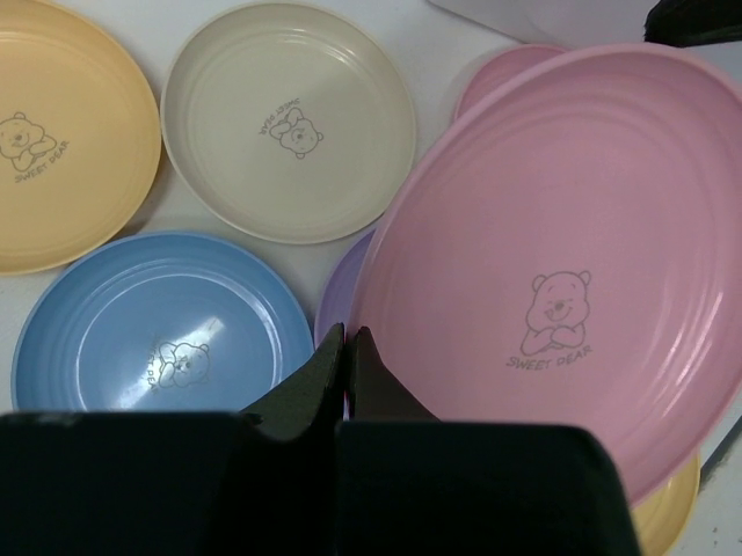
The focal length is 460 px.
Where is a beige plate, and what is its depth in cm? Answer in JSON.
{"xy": [286, 110], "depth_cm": 37.5}
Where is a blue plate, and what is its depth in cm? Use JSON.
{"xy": [164, 321], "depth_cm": 33.7}
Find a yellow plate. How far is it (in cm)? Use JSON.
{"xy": [81, 141], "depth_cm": 33.5}
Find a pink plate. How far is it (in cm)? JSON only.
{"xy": [550, 278], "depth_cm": 18.3}
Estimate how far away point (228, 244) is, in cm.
33.2
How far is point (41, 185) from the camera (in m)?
0.326
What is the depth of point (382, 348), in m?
0.161
